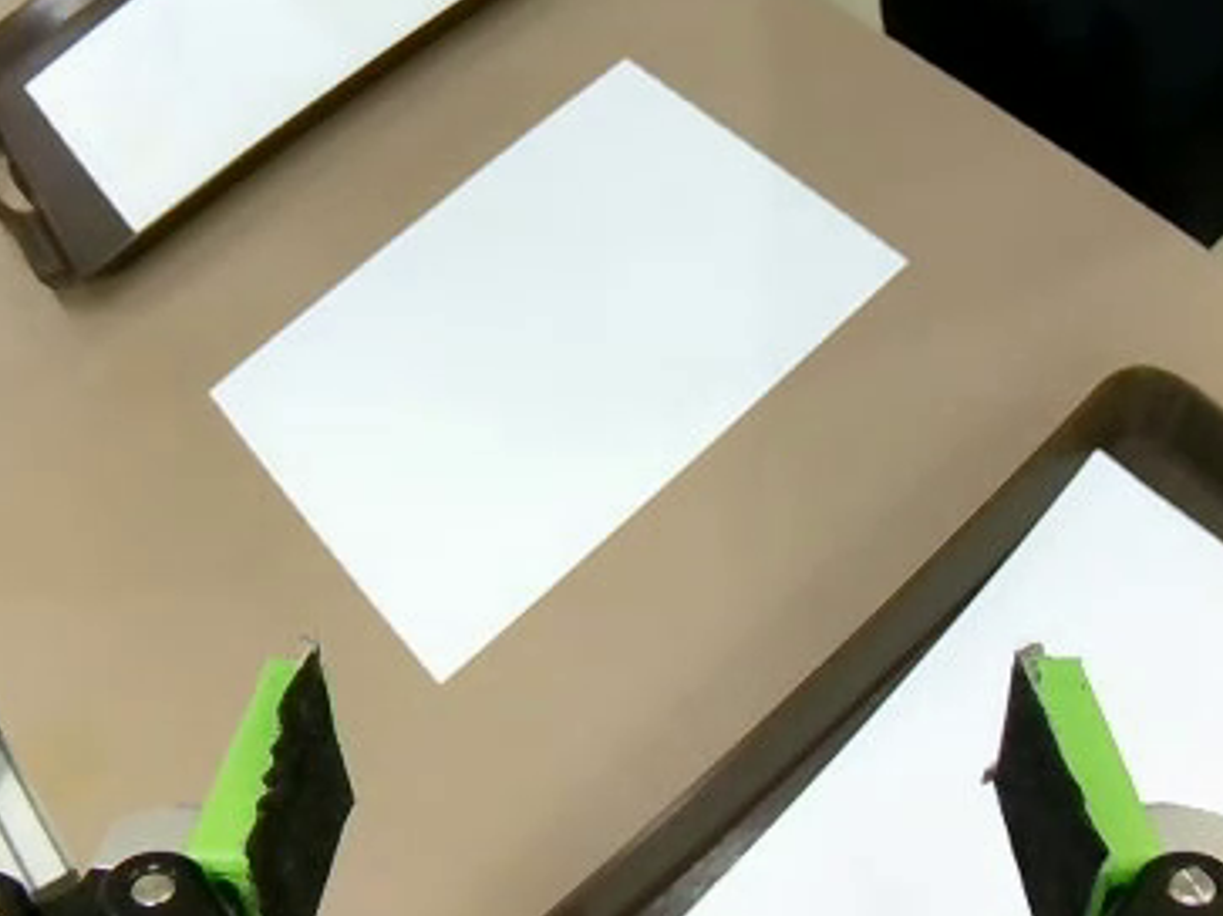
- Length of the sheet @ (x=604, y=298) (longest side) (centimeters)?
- 29.3 cm.
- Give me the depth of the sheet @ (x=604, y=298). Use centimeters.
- 59.6 cm.
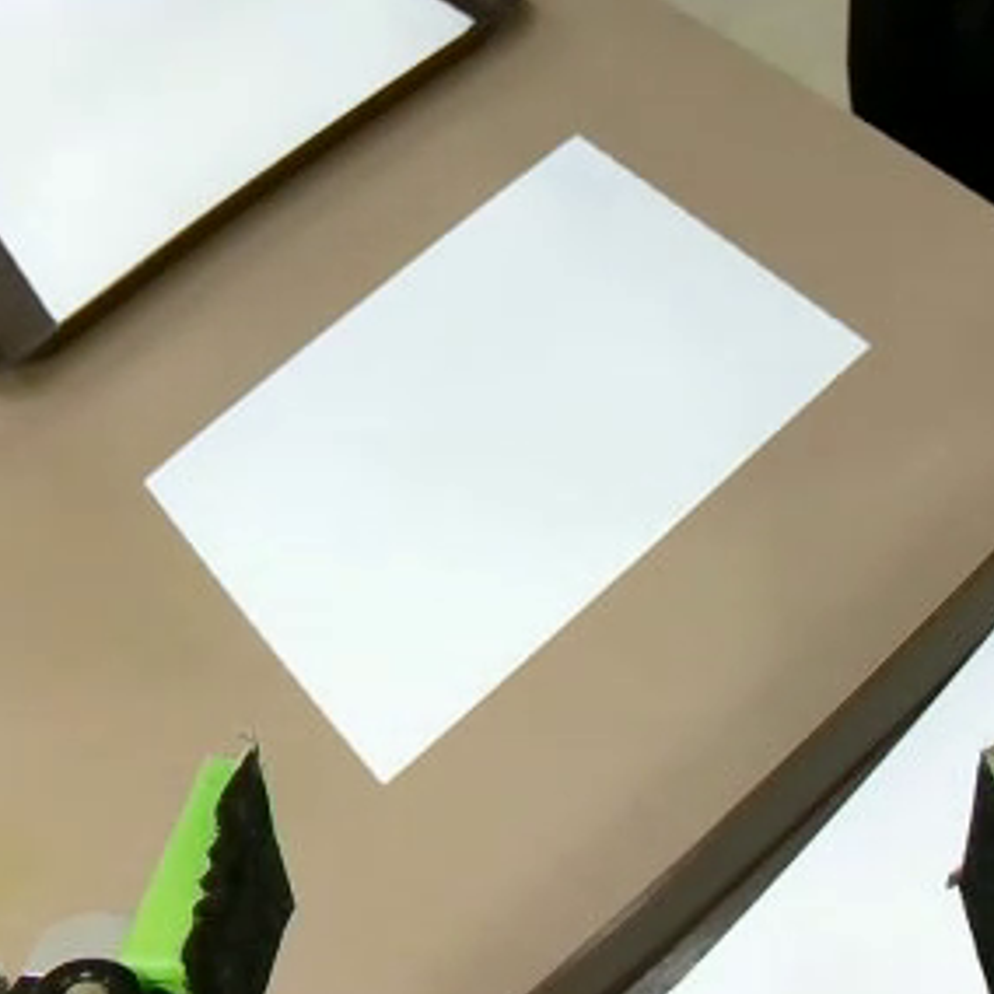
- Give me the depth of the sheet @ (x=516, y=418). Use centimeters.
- 59.0 cm.
